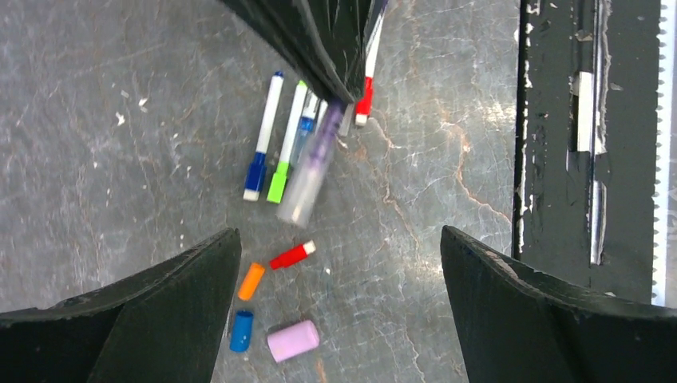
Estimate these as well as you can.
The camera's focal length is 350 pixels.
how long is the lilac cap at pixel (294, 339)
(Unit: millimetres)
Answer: It measures roughly 41 mm.
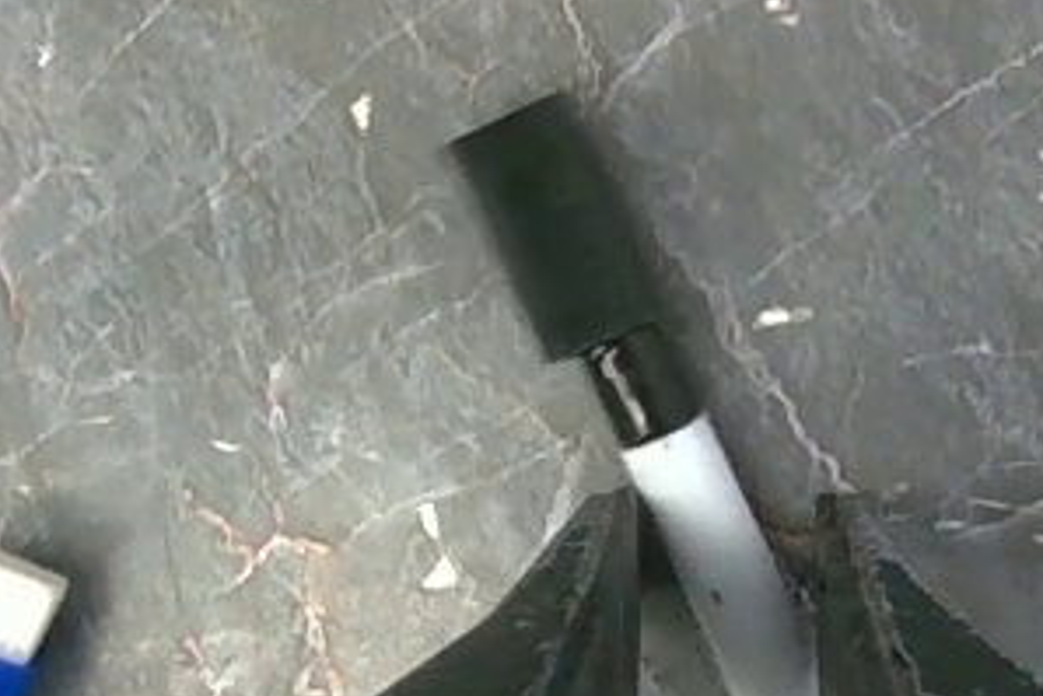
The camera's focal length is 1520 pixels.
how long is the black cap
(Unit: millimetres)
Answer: It measures roughly 24 mm.
